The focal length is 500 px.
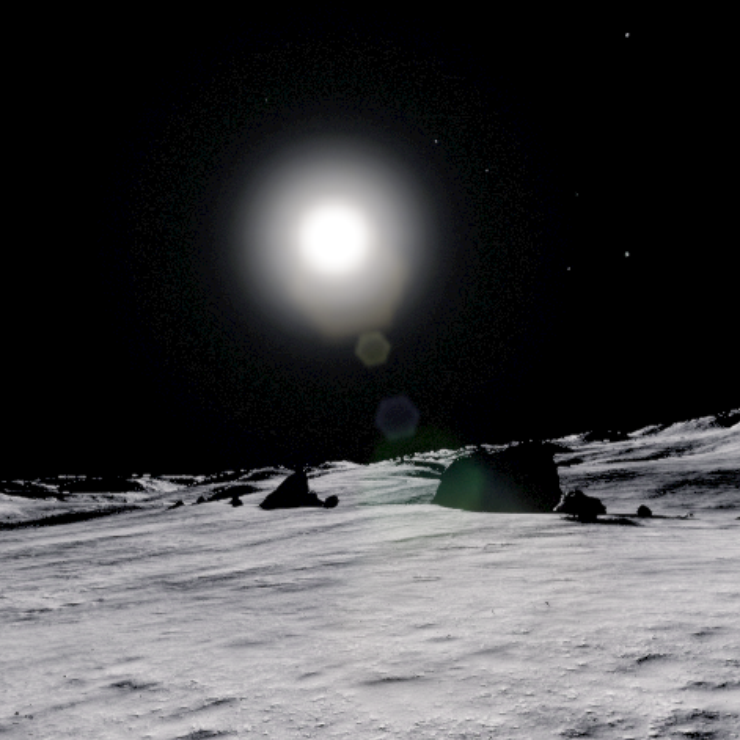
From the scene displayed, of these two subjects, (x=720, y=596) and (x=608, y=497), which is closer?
(x=720, y=596)

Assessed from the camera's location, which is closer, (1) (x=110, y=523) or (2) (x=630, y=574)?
(2) (x=630, y=574)

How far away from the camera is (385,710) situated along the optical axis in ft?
19.1

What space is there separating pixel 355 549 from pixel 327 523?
51.9 feet

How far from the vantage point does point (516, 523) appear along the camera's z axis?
26064 mm

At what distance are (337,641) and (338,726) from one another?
12.2 ft

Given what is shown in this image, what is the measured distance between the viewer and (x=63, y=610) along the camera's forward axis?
17234 mm

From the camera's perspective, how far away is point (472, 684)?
6.30 meters

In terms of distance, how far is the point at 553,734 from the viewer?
4.83m

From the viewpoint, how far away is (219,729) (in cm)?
594

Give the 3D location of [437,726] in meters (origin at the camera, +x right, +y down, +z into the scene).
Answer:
(0.73, 3.87, 5.28)

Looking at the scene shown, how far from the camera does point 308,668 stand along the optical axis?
783 centimetres

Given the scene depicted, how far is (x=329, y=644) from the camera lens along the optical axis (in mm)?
9002

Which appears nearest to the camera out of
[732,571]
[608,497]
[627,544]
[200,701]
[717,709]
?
[717,709]

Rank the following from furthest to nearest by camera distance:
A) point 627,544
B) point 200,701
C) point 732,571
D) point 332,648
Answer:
point 627,544
point 732,571
point 332,648
point 200,701

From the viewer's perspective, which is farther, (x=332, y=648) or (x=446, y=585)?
(x=446, y=585)

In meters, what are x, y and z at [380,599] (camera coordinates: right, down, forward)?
(0.29, 5.84, 12.44)

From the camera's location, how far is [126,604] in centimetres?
1674

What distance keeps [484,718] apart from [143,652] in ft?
26.0

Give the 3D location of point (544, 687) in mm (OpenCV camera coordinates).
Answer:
(2122, 3898, 5949)

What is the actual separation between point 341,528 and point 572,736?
98.3 ft

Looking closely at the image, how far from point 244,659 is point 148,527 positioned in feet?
195

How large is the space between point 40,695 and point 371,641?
219 inches
